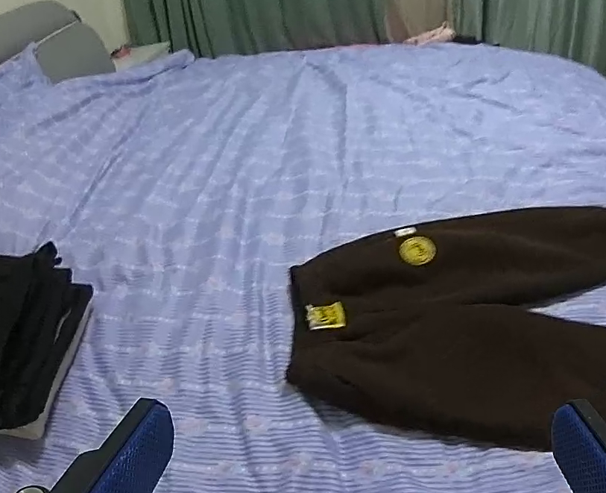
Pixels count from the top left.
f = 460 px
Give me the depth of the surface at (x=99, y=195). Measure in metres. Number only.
0.845
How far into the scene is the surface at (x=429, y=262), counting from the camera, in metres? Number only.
0.556
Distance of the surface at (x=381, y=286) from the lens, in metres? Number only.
0.553
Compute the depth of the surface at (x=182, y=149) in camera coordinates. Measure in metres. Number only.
0.949
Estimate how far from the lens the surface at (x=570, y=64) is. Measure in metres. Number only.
1.346
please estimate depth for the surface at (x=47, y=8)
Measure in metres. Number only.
1.427
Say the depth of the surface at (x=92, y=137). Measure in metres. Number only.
0.990
